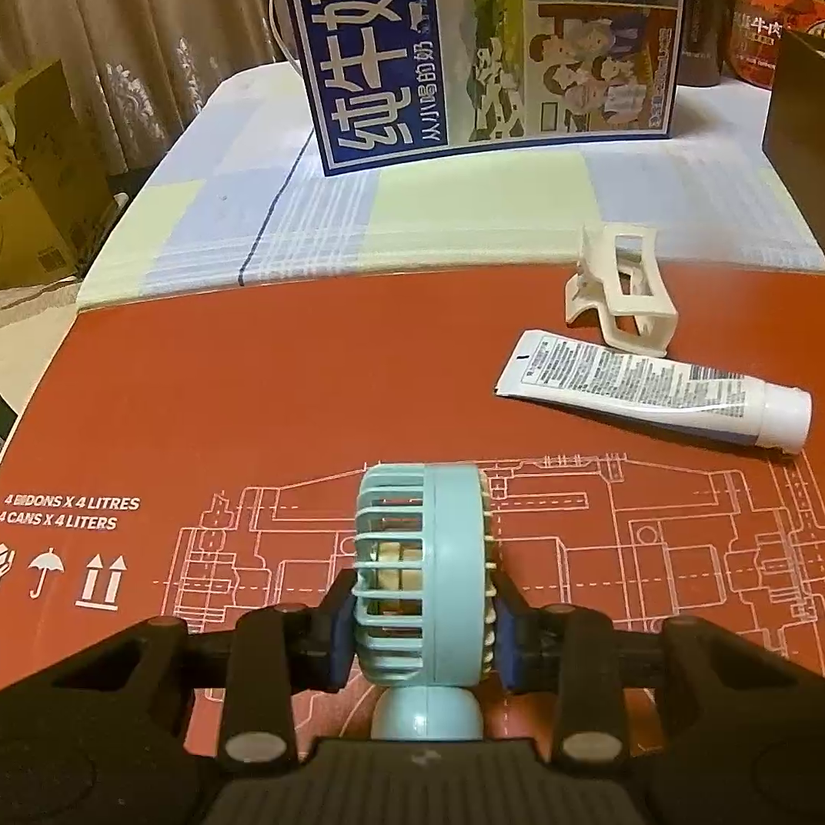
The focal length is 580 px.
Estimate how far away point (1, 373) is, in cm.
72.9
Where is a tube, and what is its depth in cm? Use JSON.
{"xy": [699, 401], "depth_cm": 21.8}
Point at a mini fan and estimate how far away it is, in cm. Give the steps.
Pixel: (422, 592)
Edges: (355, 602), (492, 602)
Apparent size = 492 - 355 = 137 px
True size: about 3.1 cm
Distance from the camera = focal length * true size / apparent size = 580 * 3.1 / 137 = 13.1 cm
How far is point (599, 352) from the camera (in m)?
0.256
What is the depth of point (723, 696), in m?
0.065
